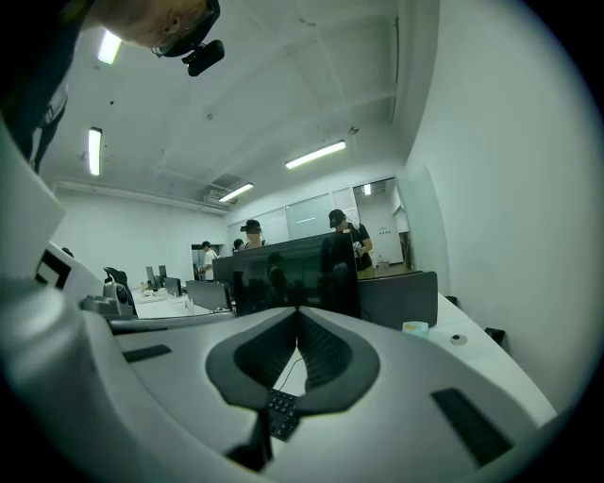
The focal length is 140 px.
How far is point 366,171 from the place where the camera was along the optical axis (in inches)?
104.75

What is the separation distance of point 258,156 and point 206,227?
2.729 metres

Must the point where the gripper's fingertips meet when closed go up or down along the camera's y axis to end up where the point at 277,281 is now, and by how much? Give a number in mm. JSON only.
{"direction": "down", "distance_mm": 126}

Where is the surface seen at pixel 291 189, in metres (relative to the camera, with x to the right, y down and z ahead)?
(-0.294, -1.229, 3.354)

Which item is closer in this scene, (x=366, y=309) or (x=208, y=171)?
(x=366, y=309)

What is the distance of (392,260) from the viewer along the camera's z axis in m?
2.827

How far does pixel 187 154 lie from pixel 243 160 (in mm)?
1260

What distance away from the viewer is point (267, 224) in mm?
3689

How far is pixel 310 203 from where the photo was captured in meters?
3.196

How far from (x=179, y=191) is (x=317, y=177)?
3782mm

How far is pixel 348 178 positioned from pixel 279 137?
167.0 centimetres

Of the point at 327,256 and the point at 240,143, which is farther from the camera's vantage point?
the point at 240,143

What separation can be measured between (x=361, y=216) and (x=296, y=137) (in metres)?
2.197

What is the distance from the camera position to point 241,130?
217.3cm

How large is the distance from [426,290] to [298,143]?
330.7cm

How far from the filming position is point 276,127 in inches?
89.95

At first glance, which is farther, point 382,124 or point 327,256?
point 382,124

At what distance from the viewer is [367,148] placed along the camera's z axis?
8.507ft

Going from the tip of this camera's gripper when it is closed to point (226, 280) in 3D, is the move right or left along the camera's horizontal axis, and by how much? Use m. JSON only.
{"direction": "left", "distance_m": 0.660}

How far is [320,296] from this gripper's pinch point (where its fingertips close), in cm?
43.8

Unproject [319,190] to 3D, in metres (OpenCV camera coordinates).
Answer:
(0.362, -1.109, 3.084)

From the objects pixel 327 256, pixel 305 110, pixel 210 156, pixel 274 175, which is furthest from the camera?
pixel 274 175

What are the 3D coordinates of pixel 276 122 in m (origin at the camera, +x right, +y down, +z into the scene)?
(-0.479, -2.146, 2.154)

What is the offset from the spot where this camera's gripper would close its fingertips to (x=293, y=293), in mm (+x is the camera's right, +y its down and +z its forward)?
(-30, 165, 445)

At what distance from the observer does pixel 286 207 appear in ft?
11.276

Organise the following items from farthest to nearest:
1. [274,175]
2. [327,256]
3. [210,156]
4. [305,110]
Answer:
[274,175], [210,156], [305,110], [327,256]

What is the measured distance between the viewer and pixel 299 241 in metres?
0.569
